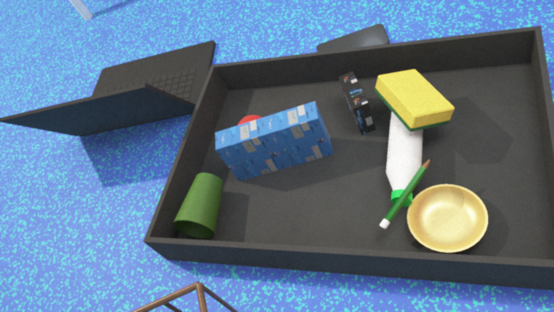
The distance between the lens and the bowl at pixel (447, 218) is 655 millimeters.
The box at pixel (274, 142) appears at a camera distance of 754 millimeters.
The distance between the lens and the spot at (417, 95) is 697 millimeters.
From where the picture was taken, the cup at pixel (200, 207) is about 746 millimeters away.
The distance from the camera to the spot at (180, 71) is 1077 millimeters.
